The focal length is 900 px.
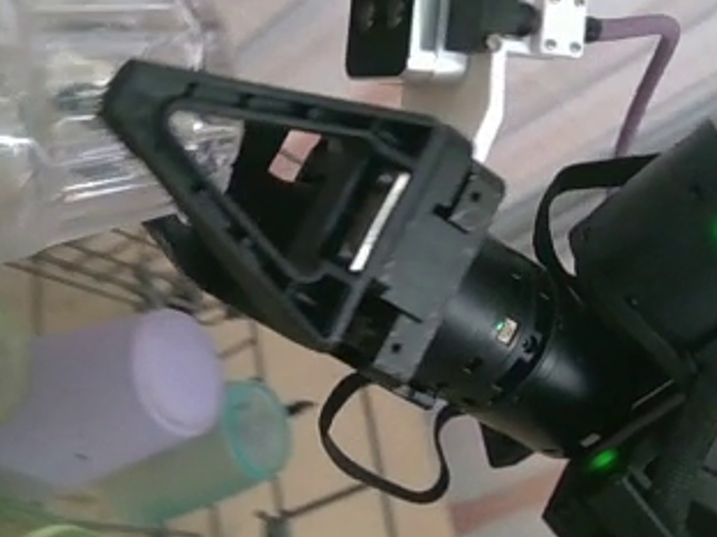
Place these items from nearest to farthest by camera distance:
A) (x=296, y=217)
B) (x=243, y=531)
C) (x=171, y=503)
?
(x=296, y=217) < (x=171, y=503) < (x=243, y=531)

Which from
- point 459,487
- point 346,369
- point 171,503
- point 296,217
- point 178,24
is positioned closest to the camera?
point 178,24

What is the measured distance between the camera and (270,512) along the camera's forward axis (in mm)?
687

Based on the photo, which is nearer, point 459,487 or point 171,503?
point 171,503

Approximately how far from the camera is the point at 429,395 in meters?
0.294

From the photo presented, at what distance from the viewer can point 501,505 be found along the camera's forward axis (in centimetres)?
94.2

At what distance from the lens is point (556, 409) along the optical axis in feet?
0.981

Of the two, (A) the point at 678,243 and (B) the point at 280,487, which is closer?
(A) the point at 678,243

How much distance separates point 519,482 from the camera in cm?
93.7

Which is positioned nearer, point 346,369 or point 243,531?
point 243,531

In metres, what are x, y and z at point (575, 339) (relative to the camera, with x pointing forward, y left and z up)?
(0.295, -0.070, -0.023)

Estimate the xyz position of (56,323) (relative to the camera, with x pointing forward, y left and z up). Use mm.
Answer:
(600, 204, -37)

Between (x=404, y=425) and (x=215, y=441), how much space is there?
45.1cm

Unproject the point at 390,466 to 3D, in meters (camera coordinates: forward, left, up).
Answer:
(0.851, -0.030, -0.185)

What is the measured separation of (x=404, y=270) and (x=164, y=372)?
207 millimetres

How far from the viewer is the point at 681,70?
2.687 feet

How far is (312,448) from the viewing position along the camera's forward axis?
76.9 cm

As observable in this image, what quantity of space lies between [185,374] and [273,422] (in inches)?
3.98

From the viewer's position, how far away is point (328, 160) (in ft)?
0.769

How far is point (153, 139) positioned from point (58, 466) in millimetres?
274

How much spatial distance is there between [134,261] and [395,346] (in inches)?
19.16

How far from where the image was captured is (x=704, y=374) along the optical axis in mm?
280

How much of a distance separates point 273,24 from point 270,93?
1.538ft
